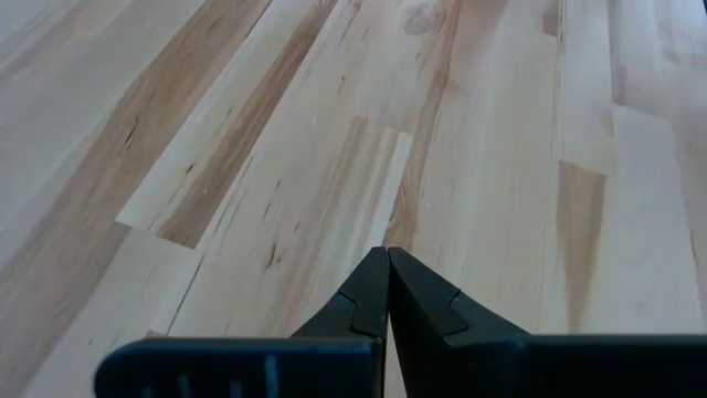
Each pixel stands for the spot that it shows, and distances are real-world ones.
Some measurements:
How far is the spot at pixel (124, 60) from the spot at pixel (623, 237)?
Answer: Approx. 32.6 cm
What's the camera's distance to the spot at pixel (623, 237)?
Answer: Approx. 20.8 cm
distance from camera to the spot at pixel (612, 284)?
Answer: Approx. 19.4 cm
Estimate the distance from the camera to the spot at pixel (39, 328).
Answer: Approx. 15.3 cm
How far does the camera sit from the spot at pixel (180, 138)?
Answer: Approx. 20.4 cm
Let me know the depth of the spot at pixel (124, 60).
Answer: Approx. 22.7 cm
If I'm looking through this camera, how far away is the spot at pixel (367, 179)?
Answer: Approx. 20.6 cm
